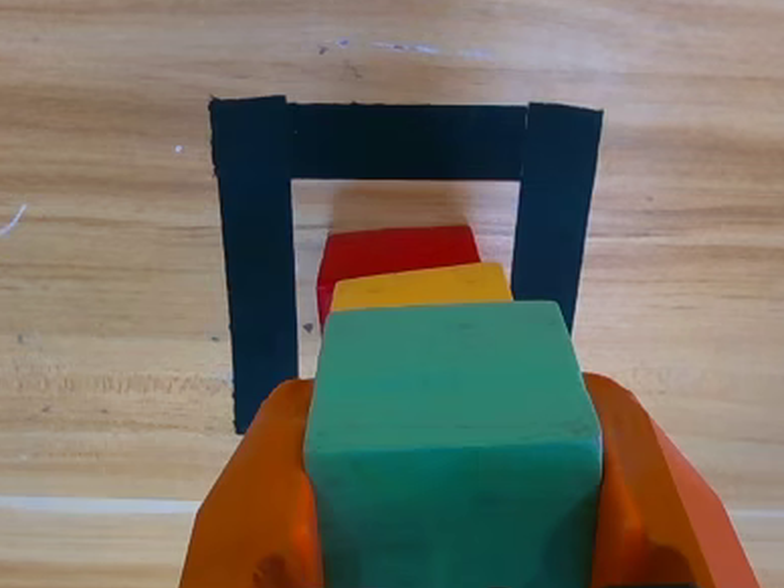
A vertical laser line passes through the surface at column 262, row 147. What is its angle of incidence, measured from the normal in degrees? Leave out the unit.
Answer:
0
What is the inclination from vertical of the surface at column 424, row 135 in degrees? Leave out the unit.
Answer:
89
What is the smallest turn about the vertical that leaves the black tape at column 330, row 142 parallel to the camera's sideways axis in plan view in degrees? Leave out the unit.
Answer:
0
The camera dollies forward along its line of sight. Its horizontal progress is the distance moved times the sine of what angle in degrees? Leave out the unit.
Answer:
23
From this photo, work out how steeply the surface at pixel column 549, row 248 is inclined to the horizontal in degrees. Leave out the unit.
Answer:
0
